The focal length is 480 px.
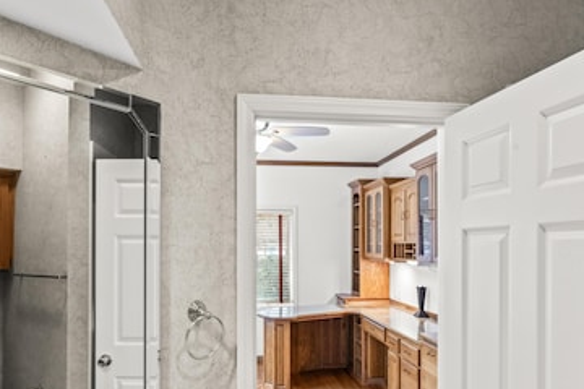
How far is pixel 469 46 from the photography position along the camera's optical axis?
179cm

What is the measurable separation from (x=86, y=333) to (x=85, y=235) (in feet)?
0.86

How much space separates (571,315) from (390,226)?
3999 mm

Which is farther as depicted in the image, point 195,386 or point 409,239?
point 409,239

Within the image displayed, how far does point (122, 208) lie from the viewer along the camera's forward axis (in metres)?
1.39

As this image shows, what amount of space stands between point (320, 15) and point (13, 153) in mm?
1088

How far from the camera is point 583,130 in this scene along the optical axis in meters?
1.18

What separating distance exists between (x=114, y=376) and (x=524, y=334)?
3.82 feet

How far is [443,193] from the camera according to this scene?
1.77 metres

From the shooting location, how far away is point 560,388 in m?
1.16

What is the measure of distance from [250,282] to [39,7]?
0.96 metres

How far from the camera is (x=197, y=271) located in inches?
61.4

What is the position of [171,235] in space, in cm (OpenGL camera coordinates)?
(-40, -14, -155)

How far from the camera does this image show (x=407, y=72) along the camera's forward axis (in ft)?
5.75

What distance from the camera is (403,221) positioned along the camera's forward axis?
477cm

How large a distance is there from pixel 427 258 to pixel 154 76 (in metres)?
3.20

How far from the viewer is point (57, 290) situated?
117cm

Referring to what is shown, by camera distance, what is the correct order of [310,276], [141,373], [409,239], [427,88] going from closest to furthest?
[141,373], [427,88], [409,239], [310,276]

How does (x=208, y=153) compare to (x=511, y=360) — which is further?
(x=208, y=153)

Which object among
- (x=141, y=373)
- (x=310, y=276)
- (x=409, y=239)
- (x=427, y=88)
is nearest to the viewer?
(x=141, y=373)

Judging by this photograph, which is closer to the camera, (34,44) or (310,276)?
(34,44)

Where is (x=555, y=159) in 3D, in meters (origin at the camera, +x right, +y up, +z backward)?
(0.67, 0.08, -1.25)

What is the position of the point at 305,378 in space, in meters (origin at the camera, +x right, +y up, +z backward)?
(0.16, -2.15, -5.33)
